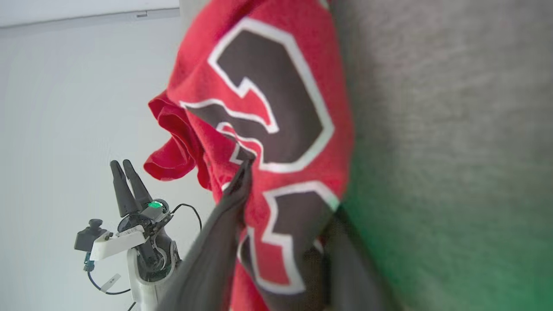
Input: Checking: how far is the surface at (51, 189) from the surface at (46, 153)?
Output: about 12.7 cm
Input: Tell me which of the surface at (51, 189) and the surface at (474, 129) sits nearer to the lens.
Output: the surface at (474, 129)
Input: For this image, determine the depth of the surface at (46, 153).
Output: about 69.3 cm
